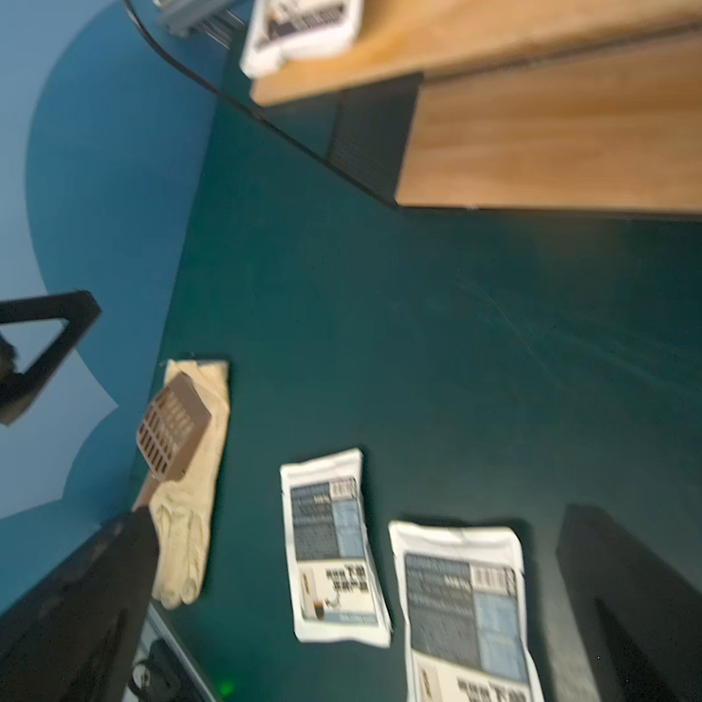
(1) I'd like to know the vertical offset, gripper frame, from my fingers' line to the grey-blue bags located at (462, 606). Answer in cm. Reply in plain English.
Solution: Looking through the wrist camera, the vertical separation between the gripper's forward line and the grey-blue bags located at (462, 606) is 19.7 centimeters down.
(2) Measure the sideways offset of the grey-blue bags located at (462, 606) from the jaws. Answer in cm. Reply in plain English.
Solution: The left-right offset of the grey-blue bags located at (462, 606) with respect to the end effector is 7.3 centimeters to the right.
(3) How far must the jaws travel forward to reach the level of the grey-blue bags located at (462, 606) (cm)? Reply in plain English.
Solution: Looking down the gripper's axis, the fingertips are behind the grey-blue bags located at (462, 606) by 10.4 centimeters.
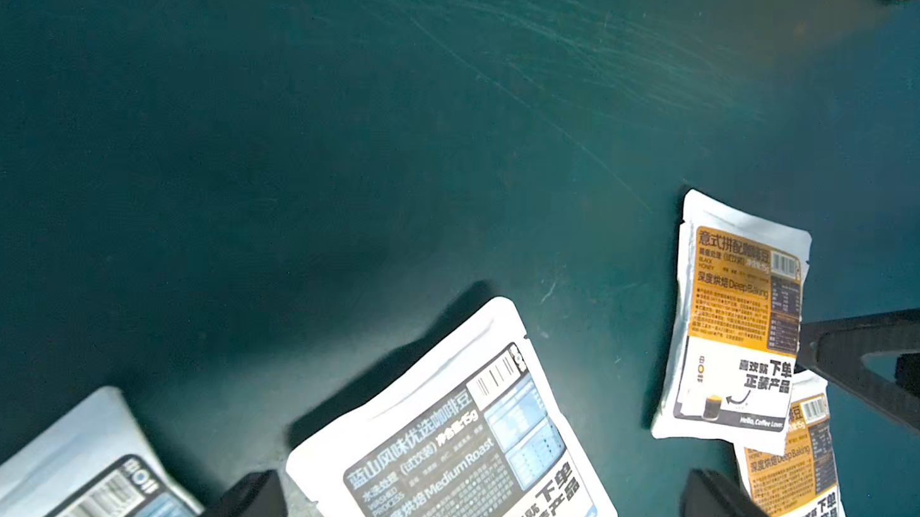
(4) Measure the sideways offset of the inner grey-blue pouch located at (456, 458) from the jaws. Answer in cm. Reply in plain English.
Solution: The left-right offset of the inner grey-blue pouch located at (456, 458) with respect to the end effector is 1.1 centimeters to the left.
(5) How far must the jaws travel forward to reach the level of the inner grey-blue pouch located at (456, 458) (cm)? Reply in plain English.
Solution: Looking down the gripper's axis, the fingertips are behind the inner grey-blue pouch located at (456, 458) by 4.6 centimeters.
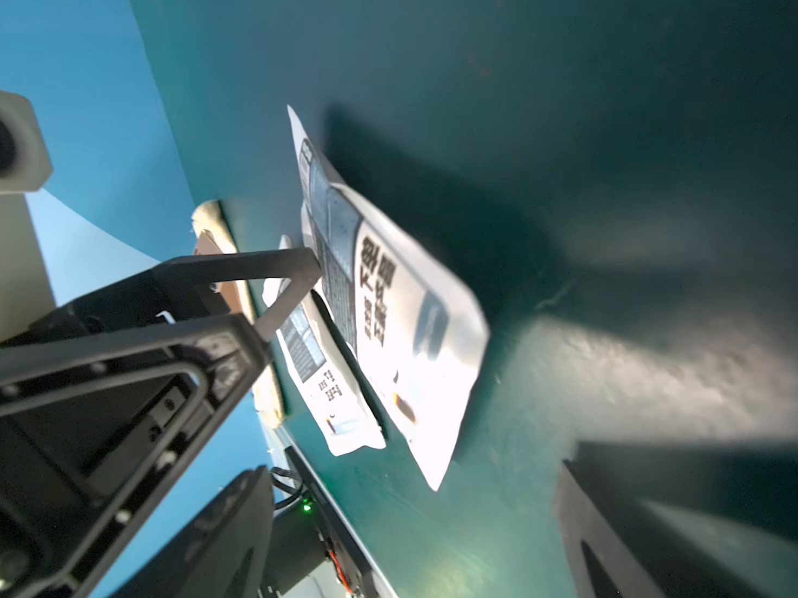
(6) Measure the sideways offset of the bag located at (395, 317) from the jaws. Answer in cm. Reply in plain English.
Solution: The left-right offset of the bag located at (395, 317) with respect to the end effector is 0.4 centimeters to the left.
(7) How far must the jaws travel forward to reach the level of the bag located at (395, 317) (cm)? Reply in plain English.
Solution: Looking down the gripper's axis, the fingertips are behind the bag located at (395, 317) by 3.7 centimeters.
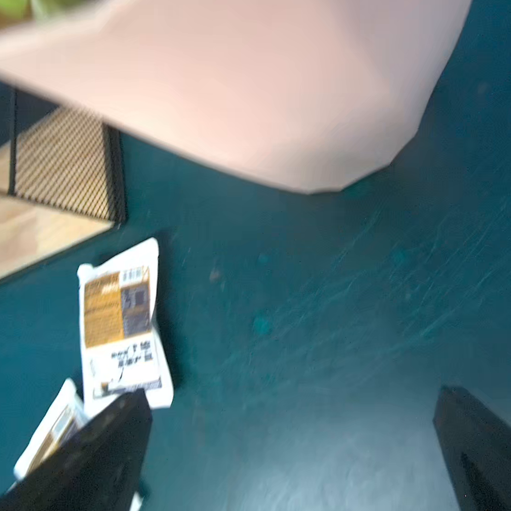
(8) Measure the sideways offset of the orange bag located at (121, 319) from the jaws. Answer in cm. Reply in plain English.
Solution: The left-right offset of the orange bag located at (121, 319) with respect to the end effector is 14.1 centimeters to the left.
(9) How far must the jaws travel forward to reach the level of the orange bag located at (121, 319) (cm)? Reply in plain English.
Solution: Looking down the gripper's axis, the fingertips are behind the orange bag located at (121, 319) by 14.5 centimeters.
